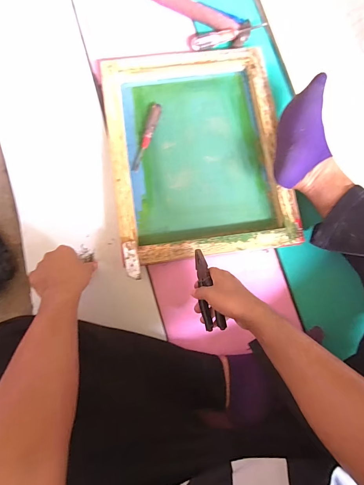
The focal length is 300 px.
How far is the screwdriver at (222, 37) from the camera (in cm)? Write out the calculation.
Edge pixels: (188, 39), (266, 25)
Physical size across the line of sight ≈ 19.3 cm
Apparent size = √((266 − 188)² + (39 − 25)²) = 79 px
Depth = focal length × physical size ÷ apparent size = 300 × 19.3 ÷ 79 = 73.3 cm
